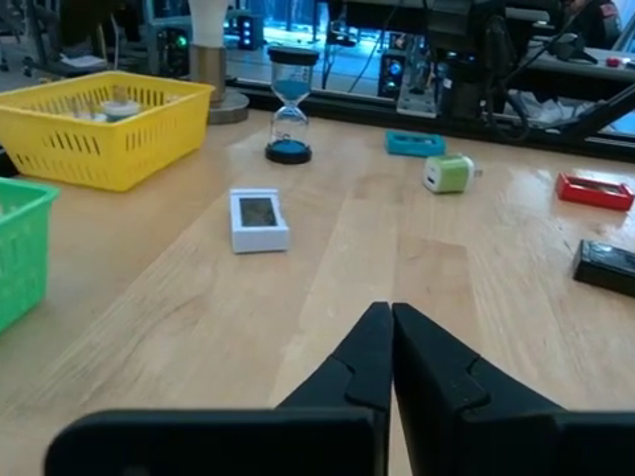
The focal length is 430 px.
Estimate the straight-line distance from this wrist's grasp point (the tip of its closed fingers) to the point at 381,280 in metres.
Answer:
0.15

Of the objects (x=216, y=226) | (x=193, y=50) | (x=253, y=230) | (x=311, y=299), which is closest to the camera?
(x=311, y=299)

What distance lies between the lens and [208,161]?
39.9cm

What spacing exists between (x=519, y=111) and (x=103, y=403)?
52.9 centimetres

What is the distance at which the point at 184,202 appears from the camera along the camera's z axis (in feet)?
1.06

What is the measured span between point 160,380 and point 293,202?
18.2 cm

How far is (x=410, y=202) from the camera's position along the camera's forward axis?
0.35 meters

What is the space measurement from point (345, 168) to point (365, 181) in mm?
35

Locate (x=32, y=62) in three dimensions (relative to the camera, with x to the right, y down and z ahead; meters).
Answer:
(-2.192, -1.353, 3.460)

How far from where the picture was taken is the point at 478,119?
1.746 feet

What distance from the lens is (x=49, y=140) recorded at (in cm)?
31.2

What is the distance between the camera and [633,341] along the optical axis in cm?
21.7

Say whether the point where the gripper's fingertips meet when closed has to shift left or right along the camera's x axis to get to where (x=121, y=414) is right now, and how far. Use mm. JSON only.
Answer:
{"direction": "left", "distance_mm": 35}

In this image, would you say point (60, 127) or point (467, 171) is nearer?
point (60, 127)

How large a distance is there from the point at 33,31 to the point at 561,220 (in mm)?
4089

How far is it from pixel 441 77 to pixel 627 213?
0.28m

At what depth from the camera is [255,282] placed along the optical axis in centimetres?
24.7

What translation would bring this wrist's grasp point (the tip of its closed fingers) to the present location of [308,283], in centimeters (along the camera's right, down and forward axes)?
(-2.3, 0.6, 14.0)

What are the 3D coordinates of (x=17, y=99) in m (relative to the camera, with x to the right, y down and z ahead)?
(-0.227, -0.105, 0.341)

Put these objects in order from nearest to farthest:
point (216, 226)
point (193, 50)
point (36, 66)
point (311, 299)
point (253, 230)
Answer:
point (311, 299)
point (253, 230)
point (216, 226)
point (193, 50)
point (36, 66)

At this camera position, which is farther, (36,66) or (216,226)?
(36,66)

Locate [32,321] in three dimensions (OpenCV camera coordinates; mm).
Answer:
(-134, 40, 209)

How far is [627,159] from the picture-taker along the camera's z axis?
19.51 inches

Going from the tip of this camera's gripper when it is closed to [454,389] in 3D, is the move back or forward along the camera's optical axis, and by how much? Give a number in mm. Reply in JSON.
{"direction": "back", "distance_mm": 46}

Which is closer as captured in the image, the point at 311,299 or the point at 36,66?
the point at 311,299

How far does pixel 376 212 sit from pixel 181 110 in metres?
0.18

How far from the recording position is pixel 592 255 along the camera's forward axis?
262 mm
